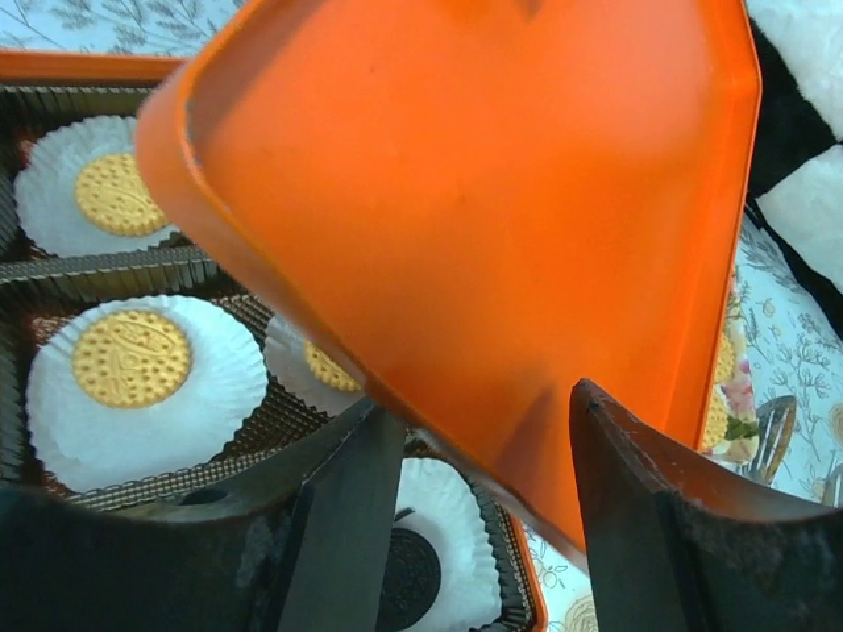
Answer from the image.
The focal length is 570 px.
Which direction, left or right, must x grow across the image so that the lid near <457, 183> gets a larger x than the cookie near <132, 354>? right
Which direction, right or left from the camera's perspective, does the lid near <457, 183> travel if someone pushes it directly toward the cookie near <132, 354>? left
Towing the cookie near <132, 354> and the lid near <457, 183> away from the lens together, is the lid near <457, 183> the trailing one? yes
If the photo were a map with north at the top, would the cookie near <132, 354> be south of the lid near <457, 183>? yes
Does `assert z(the lid near <457, 183>) >= z(the cookie near <132, 354>)` pass, with z the distance along the camera's optical axis? no
